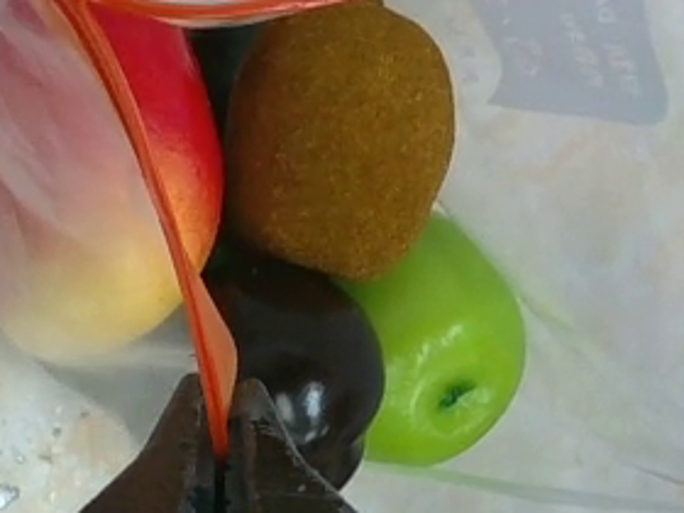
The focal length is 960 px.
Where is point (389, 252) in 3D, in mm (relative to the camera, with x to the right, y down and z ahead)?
(12, -1, 249)

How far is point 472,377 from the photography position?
276 millimetres

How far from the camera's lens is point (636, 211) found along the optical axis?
0.56 metres

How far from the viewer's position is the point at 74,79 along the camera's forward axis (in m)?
0.19

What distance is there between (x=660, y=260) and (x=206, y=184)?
419mm

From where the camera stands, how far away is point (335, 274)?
252 millimetres

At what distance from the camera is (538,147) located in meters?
0.50

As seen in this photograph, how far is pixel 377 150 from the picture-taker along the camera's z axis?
227mm

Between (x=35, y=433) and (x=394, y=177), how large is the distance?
18.0 centimetres

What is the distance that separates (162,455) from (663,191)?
1.677 ft

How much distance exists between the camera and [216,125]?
0.23m

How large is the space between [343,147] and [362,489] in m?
0.24

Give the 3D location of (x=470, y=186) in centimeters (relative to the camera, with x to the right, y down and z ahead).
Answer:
(6.0, -3.3, 47.0)

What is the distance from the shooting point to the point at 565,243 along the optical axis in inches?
20.43

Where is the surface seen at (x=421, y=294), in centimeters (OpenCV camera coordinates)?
(2.1, 1.0, 26.4)

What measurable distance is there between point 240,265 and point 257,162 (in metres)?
0.03

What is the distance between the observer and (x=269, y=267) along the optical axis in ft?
0.79

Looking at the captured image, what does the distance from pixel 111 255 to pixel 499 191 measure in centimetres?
31.3
